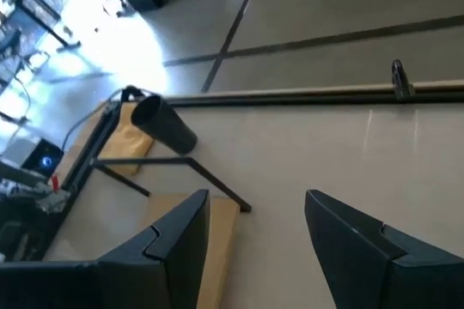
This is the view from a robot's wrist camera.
(1) What is the depth gap between the gripper fingertips and the black cup at 155,117, along the approach direction only?
A. 84.6 cm
B. 40.3 cm
C. 58.4 cm
D. 122.5 cm
Solution: B
(2) In this wrist-cam shot, is the black cup at 155,117 on the left or the right side of the fingers?
A. left
B. right
Solution: A
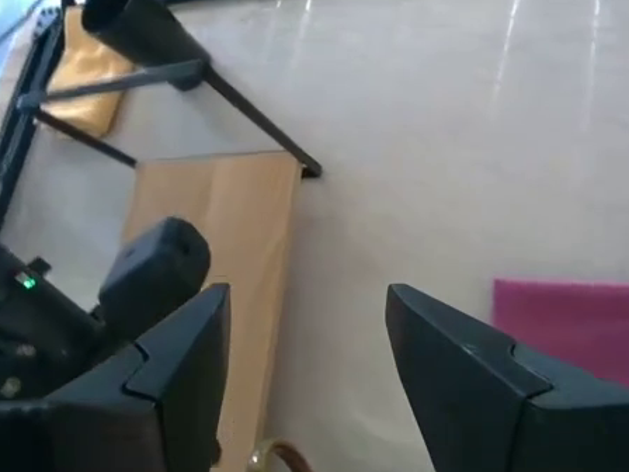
(3) What is the depth gap between the gripper fingertips and the black cup at 134,24, along the approach direction only?
A. 38.7 cm
B. 83.7 cm
Solution: A
(4) In this wrist-cam shot, is the black cup at 134,24 on the left or the right side of the fingers?
A. right
B. left
Solution: B
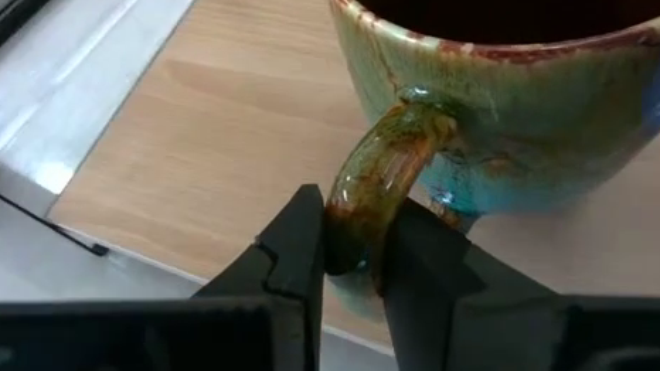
(5) In this wrist-cam shot, is the mug at 514,121 on the left or the right side of the fingers?
A. left
B. right
Solution: B
